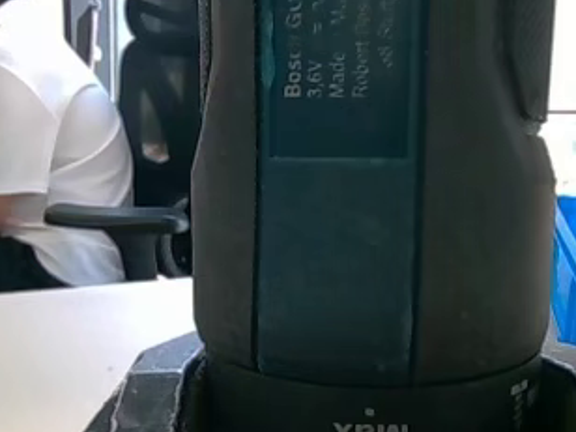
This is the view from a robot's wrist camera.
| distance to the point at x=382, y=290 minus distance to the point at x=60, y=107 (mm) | -1278 |
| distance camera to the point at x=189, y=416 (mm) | 73 |
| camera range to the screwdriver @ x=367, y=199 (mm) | 67 |
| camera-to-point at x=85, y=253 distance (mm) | 1334 |
